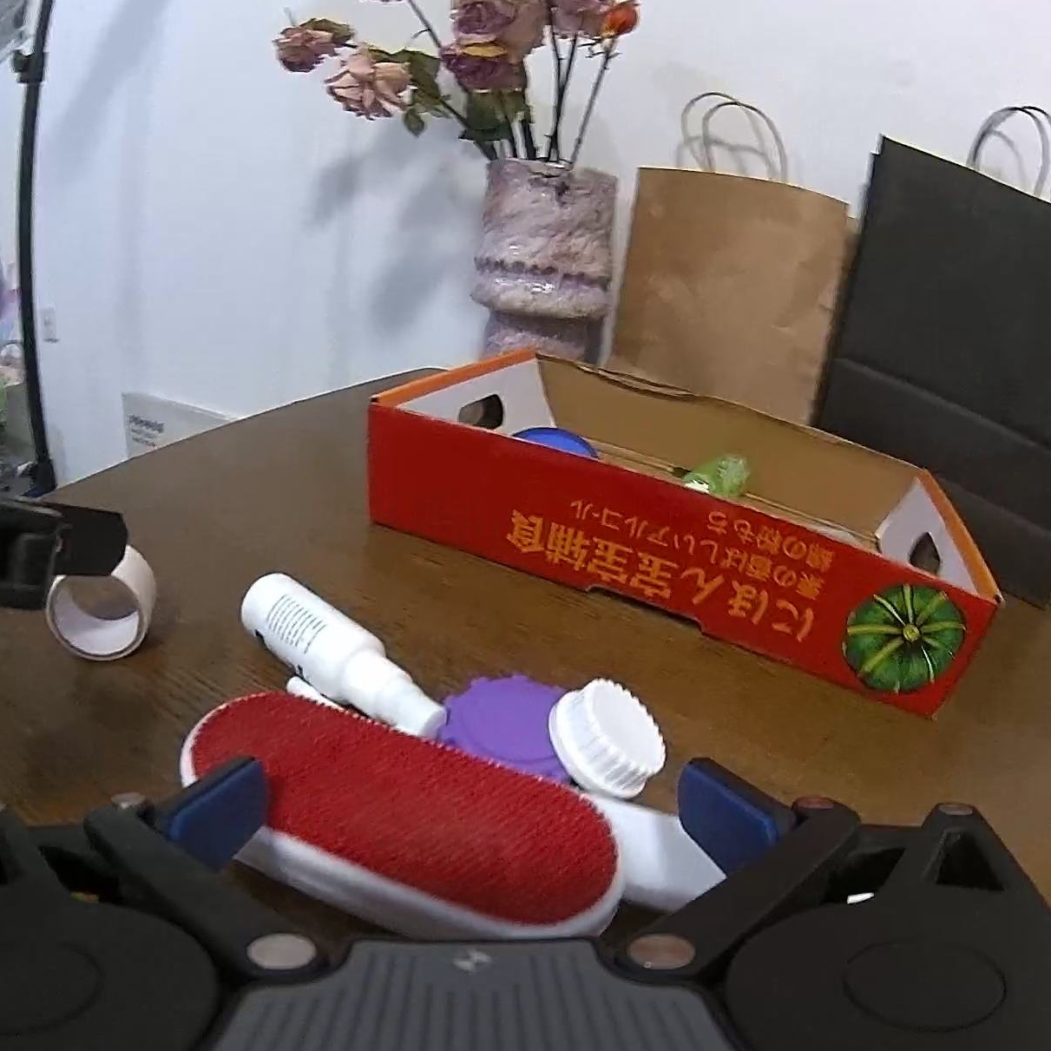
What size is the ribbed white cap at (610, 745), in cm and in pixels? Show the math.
Actual span ≈ 4.0 cm
Endpoints: (571, 691), (642, 789)
Apparent span = √((642 - 571)² + (789 - 691)²) = 121 px
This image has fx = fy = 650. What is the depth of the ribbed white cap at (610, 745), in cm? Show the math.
Depth = focal length × actual span / apparent span = 650 × 4.0 / 121 = 21.5 cm
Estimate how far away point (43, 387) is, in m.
1.310
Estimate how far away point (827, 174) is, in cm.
42.7
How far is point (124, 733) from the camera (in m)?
0.207
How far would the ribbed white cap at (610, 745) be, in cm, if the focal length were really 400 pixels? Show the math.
Depth = focal length × actual span / apparent span = 400 × 4.0 / 121 = 13.2 cm
